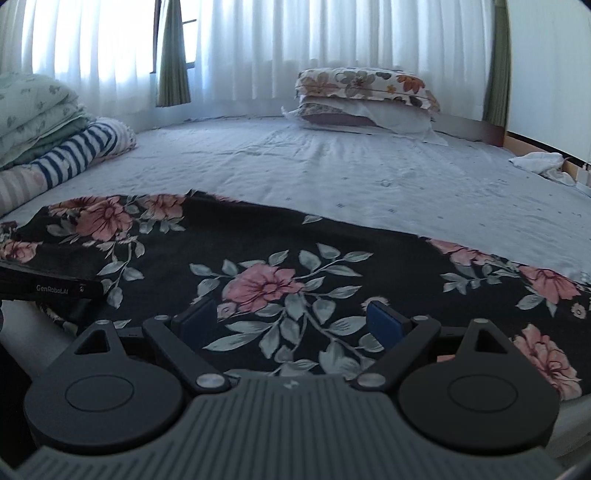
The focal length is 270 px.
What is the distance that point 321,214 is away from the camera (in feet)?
1.290

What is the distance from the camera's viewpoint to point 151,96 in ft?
4.967

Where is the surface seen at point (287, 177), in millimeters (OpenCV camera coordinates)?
(-10, -110, 542)

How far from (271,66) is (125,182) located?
54.29 inches

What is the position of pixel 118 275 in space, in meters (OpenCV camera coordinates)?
(-0.186, 0.045, 0.249)

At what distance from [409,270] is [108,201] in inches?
16.68

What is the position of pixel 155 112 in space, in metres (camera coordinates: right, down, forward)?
(-0.953, -0.841, 1.612)

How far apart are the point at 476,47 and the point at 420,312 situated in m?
1.950

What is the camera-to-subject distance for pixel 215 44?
1.459 m

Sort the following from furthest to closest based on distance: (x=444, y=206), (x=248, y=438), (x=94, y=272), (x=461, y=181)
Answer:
1. (x=461, y=181)
2. (x=444, y=206)
3. (x=94, y=272)
4. (x=248, y=438)

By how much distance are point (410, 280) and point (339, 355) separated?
0.117 metres

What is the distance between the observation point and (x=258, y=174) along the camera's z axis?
0.559m

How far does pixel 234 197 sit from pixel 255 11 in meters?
1.631

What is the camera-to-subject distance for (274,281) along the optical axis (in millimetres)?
255

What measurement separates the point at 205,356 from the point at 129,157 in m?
0.871

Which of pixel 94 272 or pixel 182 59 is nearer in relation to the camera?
pixel 94 272

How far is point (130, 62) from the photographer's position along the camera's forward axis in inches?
48.10

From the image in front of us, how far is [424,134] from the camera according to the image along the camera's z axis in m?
1.144

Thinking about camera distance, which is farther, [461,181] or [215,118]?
[215,118]

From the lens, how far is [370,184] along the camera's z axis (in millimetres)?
528

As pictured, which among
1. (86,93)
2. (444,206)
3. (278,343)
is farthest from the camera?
(86,93)

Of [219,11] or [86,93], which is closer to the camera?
[86,93]

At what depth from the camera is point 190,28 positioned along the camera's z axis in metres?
1.408
